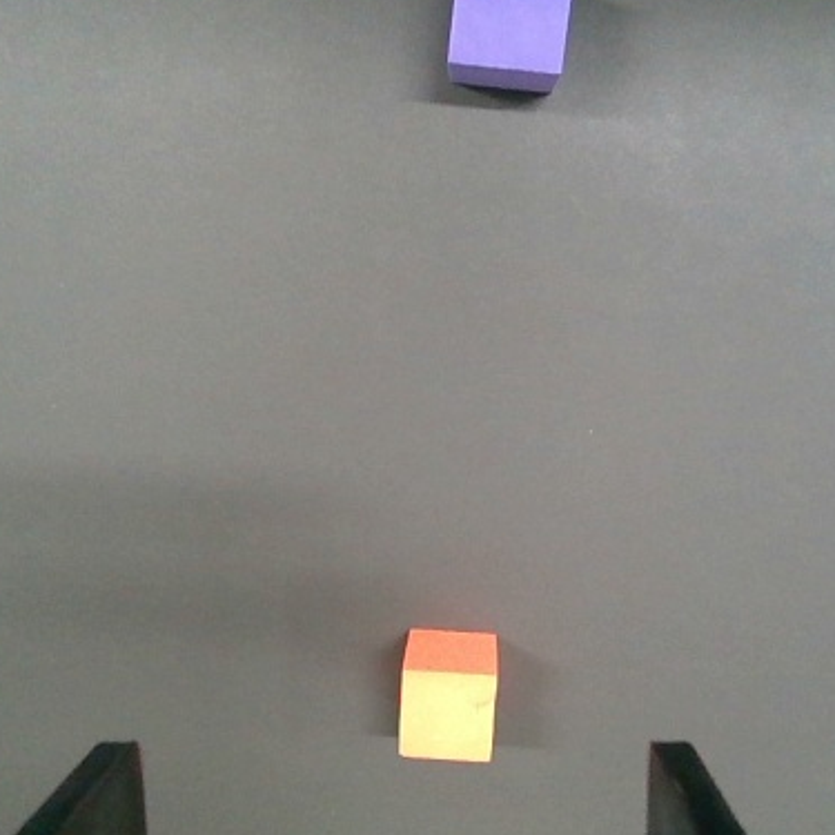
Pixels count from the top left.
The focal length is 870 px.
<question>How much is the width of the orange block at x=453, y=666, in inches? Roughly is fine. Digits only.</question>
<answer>2</answer>
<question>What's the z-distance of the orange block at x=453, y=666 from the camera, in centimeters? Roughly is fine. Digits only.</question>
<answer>55</answer>
